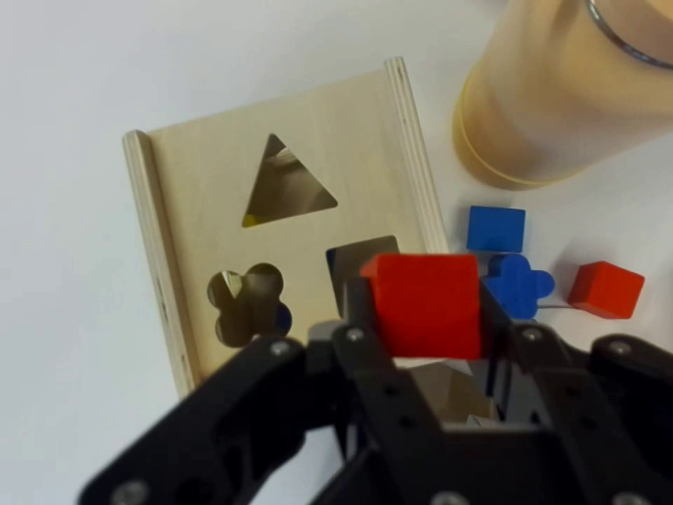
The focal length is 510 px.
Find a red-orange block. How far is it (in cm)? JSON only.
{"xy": [605, 293], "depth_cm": 32.7}
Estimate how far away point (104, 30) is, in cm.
39.9
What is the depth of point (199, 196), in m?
0.256
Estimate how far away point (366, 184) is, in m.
0.246
